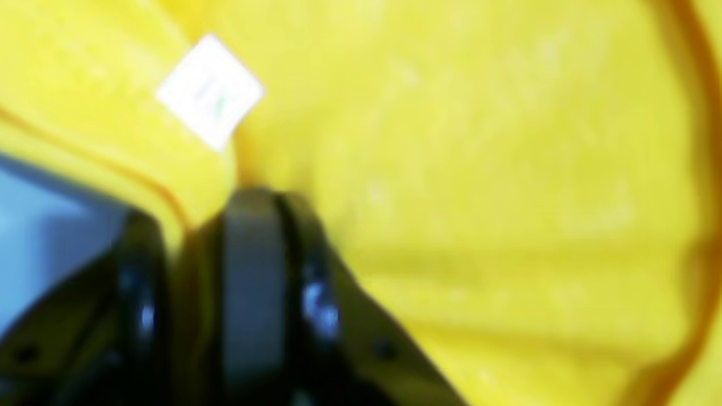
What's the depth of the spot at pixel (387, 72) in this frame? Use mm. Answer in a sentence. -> From where the picture was taken, the spot at pixel (387, 72) is about 117 mm away.
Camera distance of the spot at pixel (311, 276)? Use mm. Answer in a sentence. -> From where the picture was taken, the spot at pixel (311, 276) is about 92 mm away.
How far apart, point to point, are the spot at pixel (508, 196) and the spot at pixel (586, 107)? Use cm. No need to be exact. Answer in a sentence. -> The estimated distance from the spot at pixel (586, 107) to the spot at pixel (508, 196) is 2 cm.
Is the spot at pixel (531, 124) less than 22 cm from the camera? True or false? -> true
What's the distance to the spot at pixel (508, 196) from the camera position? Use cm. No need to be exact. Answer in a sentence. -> The distance between the lens and the spot at pixel (508, 196) is 13 cm.
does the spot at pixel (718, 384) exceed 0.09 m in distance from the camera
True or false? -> true
